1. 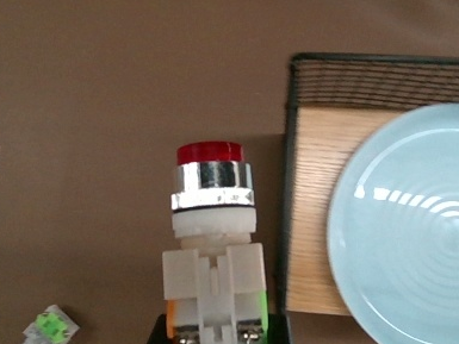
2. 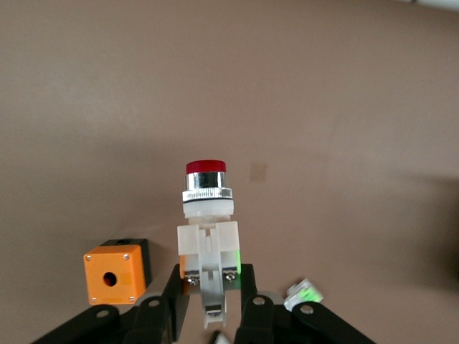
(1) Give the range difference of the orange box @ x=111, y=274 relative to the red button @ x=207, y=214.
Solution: approx. 266 mm
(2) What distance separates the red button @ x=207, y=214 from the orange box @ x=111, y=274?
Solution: approx. 338 mm
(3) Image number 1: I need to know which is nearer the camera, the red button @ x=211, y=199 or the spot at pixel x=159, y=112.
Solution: the red button @ x=211, y=199
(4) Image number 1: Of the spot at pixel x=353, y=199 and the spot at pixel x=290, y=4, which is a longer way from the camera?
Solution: the spot at pixel x=290, y=4
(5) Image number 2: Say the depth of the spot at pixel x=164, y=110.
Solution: approx. 426 mm
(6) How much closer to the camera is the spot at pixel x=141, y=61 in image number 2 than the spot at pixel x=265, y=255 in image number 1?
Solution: 71 mm
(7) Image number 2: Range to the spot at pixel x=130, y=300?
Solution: approx. 397 mm
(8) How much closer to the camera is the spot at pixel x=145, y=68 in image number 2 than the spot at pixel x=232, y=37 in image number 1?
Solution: 97 mm
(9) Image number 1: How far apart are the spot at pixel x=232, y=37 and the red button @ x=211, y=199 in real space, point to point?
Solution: approx. 407 mm
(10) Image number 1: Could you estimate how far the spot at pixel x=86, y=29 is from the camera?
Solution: approx. 536 mm
